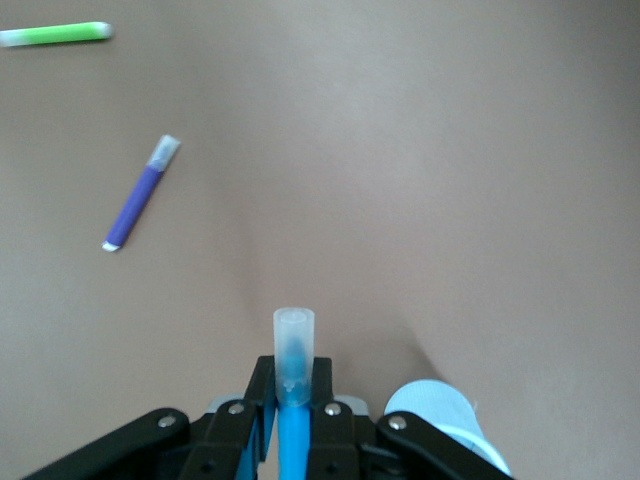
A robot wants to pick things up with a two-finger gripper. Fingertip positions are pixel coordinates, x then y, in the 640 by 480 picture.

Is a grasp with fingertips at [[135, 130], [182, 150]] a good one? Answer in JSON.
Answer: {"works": false, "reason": "off_balance"}

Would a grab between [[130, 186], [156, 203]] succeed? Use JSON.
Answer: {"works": true}

